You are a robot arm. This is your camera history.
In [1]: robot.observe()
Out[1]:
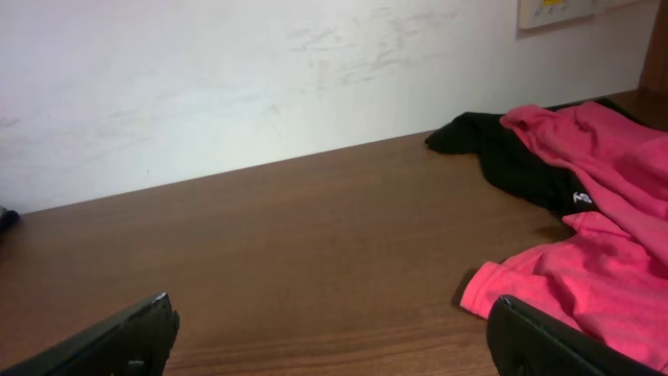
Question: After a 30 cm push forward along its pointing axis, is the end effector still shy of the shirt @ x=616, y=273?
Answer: Nope

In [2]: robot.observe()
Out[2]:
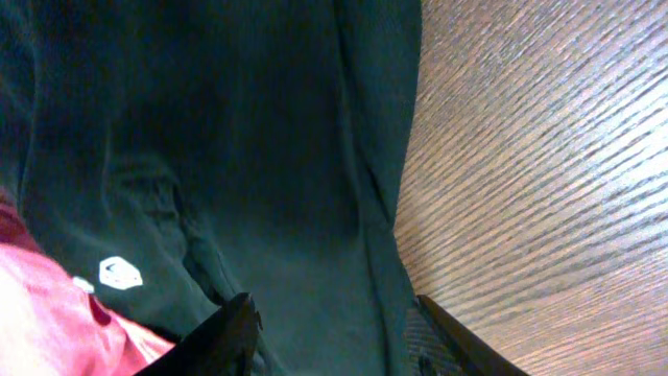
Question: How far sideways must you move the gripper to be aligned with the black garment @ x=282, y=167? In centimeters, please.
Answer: 1.9 cm left or so.

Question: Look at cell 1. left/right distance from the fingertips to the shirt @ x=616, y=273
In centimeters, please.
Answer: It's 22.3 cm right.

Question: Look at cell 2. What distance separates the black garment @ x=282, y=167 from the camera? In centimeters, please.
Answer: 13.1 cm from the camera.

